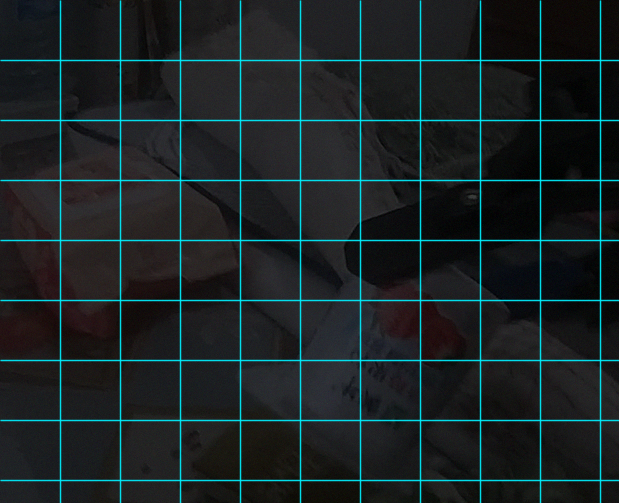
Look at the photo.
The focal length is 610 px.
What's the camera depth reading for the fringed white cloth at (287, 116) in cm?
44.4 centimetres
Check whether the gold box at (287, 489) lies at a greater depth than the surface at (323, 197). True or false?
false
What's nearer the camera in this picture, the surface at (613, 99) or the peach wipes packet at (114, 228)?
the surface at (613, 99)
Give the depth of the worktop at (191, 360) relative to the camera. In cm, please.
32.6 centimetres
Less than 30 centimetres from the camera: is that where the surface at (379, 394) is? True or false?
true
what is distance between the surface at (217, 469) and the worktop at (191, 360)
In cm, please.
11.1 centimetres
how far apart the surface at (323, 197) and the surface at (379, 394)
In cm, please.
20.3 centimetres
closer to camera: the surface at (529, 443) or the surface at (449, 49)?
the surface at (529, 443)
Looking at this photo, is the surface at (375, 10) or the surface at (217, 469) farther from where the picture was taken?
the surface at (375, 10)
